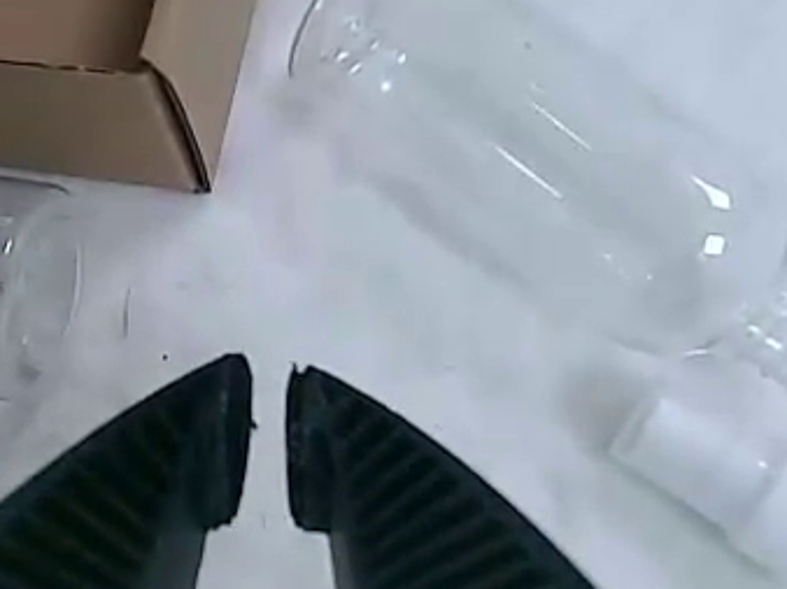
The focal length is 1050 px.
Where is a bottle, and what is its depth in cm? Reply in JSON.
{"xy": [497, 129], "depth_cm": 22.4}
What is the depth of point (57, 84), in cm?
18.7
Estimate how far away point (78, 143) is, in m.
0.21
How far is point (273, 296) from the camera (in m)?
0.22
